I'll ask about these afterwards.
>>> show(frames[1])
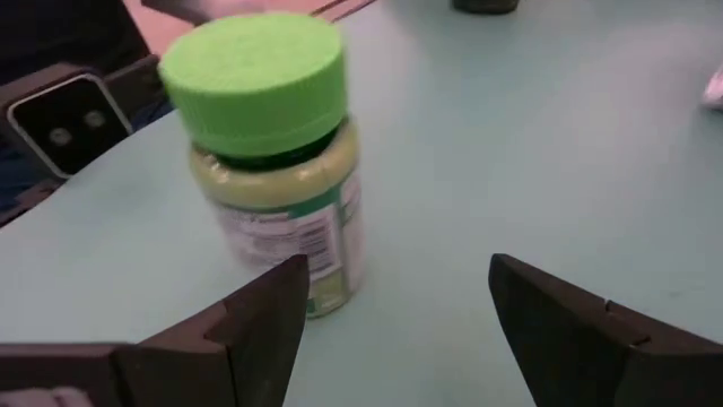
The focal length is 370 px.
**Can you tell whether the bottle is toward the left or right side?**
left

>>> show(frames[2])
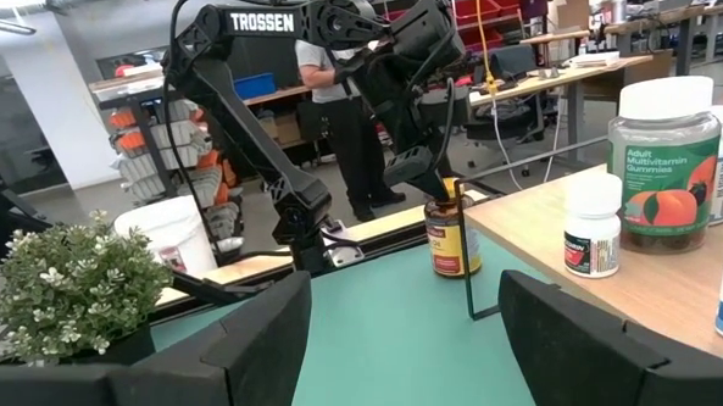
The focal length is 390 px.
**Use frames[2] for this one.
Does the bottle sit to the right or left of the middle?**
right

